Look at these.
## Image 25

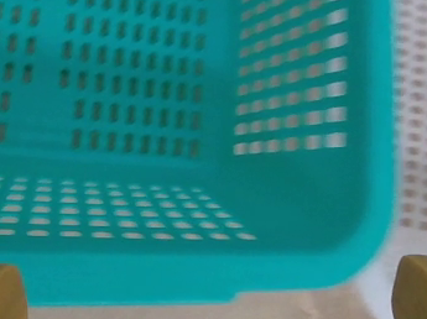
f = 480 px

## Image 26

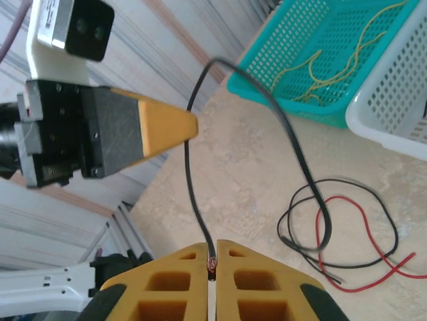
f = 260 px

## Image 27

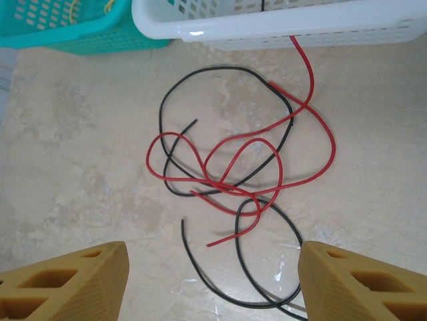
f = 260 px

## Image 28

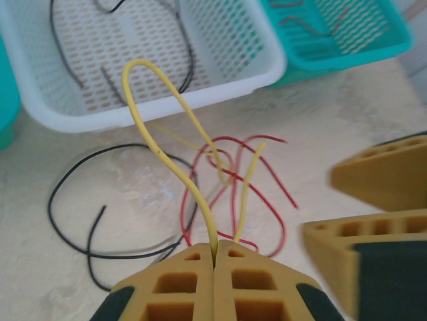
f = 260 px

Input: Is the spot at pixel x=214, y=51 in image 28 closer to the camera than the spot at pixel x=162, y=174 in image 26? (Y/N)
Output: Y
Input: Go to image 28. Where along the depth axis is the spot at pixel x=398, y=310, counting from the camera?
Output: 92 mm
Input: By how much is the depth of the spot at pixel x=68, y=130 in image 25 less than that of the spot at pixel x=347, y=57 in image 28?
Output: 89 mm
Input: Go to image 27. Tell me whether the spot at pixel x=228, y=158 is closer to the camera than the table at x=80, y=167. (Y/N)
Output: Y
